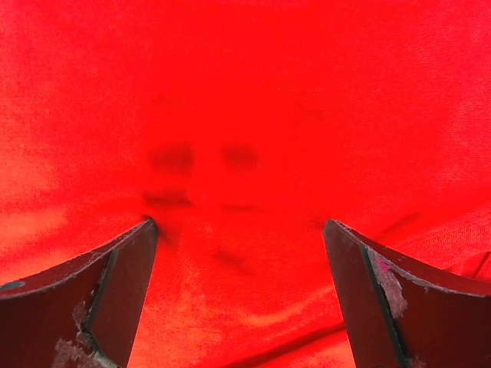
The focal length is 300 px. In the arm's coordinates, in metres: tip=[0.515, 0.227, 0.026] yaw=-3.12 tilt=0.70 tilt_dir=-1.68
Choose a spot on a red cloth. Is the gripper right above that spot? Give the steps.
Red cloth: at (244, 122)
Going straight down, the gripper lands at: (239, 225)
Offset right in the picture ≈ 0.002 m
Offset up in the picture ≈ 0.051 m
Picture right, in the arm's axes = (cos(yaw), sin(yaw)) = (cos(-3.12), sin(-3.12)) = (-1.000, -0.022)
Picture up, in the arm's axes = (-sin(yaw), cos(yaw)) = (0.022, -1.000)
Move = offset right × picture right + offset up × picture up = 0.002 × (-1.000, -0.022) + 0.051 × (0.022, -1.000) = (-0.001, -0.051) m
New position = tip + move = (0.515, 0.227) + (-0.001, -0.051) = (0.514, 0.176) m
Distance to move = √((-0.001)² + (-0.051)²) = 0.051 m
Lined up (within 0.02 m)? 0.051 ≥ 0.02, so no
